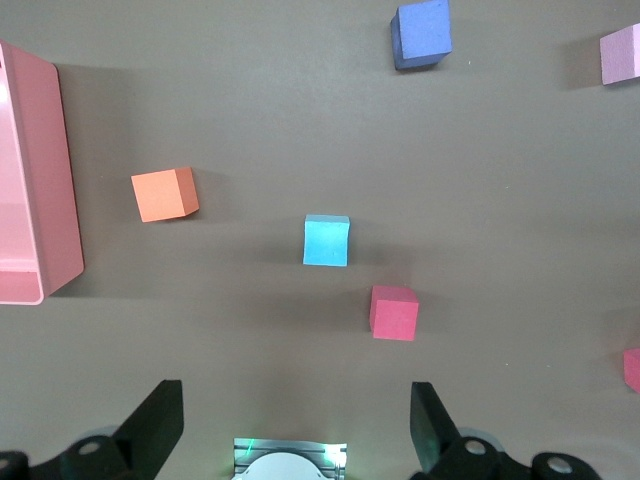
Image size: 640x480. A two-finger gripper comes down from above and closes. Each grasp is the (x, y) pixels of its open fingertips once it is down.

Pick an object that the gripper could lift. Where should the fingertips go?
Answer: [[139, 173], [195, 213]]

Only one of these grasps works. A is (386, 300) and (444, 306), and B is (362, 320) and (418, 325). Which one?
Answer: B

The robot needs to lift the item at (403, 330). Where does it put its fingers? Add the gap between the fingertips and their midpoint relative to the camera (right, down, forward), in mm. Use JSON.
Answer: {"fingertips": [[364, 309], [419, 314]], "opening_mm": 83, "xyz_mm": [102, 99, 572]}

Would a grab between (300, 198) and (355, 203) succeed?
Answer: No

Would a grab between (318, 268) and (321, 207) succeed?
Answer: Yes

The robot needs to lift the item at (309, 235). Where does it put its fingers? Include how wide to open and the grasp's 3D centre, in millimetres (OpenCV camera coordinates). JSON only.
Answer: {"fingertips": [[298, 237], [353, 240]], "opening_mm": 77, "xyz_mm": [4, -7, 543]}

